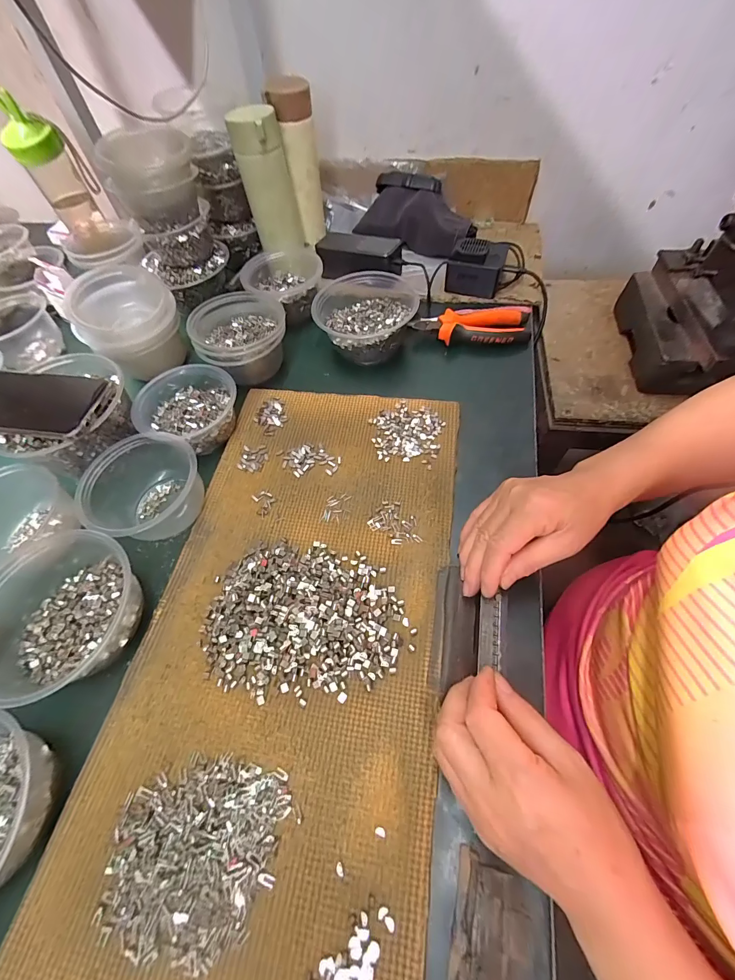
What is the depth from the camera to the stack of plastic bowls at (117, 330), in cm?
49.0
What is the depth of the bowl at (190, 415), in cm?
43.3
